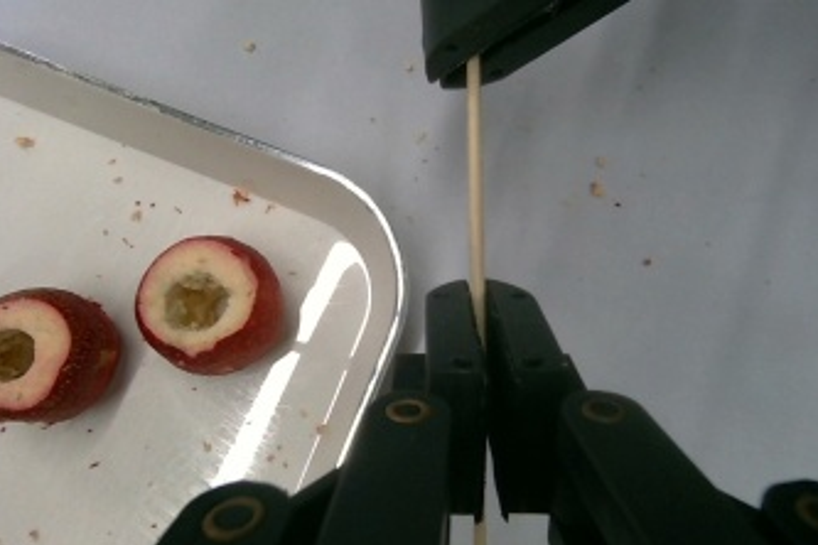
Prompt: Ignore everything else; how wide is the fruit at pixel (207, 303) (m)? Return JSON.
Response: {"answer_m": 0.030}

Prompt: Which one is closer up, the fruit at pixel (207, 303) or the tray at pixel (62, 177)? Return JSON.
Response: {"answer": "fruit"}

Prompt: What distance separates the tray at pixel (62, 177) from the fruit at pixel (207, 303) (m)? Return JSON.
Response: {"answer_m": 0.061}

